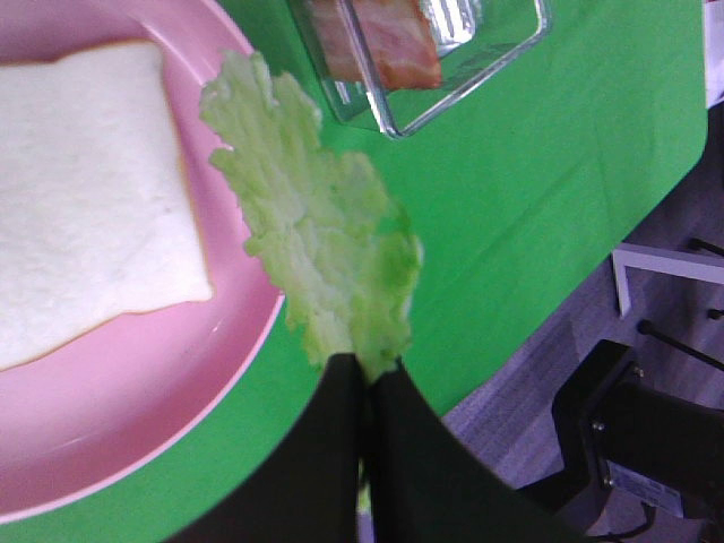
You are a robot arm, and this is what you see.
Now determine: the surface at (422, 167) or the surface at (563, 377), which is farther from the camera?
The surface at (563, 377).

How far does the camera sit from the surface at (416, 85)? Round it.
23 centimetres.

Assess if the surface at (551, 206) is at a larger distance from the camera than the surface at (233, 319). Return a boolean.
True

